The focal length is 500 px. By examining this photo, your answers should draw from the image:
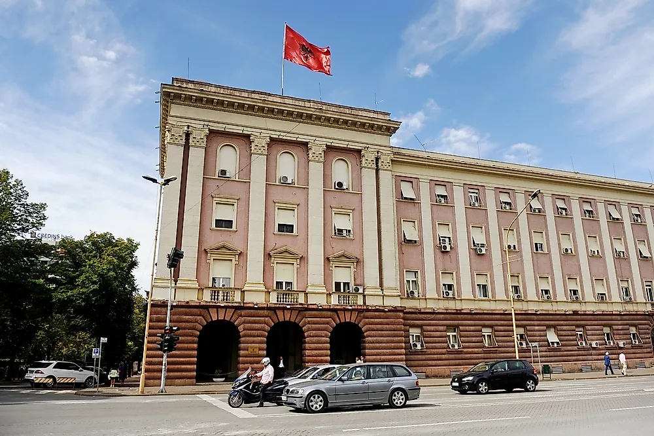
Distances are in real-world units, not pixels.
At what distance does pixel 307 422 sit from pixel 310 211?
63.5 ft

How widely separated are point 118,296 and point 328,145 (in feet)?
65.2

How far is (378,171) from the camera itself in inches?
1321

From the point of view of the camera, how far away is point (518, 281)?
35.8 m

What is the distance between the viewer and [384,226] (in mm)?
32406

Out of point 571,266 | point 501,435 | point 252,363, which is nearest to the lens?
point 501,435

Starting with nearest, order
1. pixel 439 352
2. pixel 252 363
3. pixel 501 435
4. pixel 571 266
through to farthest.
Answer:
pixel 501 435 → pixel 252 363 → pixel 439 352 → pixel 571 266

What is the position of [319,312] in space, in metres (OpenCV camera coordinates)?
(-0.44, 5.50, 28.97)

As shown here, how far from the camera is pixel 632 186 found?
137ft

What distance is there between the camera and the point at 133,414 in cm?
1417

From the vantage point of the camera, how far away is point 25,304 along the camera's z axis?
33.4 meters

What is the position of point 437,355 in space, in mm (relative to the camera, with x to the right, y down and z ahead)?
(7045, 8760, 31828)

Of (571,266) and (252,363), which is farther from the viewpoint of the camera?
(571,266)

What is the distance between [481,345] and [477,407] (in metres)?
18.7

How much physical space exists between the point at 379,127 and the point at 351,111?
224 centimetres

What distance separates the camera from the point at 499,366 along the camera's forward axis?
21797 millimetres

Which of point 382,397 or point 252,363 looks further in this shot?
point 252,363

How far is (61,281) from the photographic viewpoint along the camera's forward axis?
3725 cm

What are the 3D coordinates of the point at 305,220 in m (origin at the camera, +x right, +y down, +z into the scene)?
(-1.36, 0.14, 30.89)

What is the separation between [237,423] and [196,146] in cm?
2043

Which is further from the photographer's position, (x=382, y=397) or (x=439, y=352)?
(x=439, y=352)

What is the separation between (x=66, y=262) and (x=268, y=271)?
1909cm

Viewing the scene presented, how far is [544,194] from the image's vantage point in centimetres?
3897
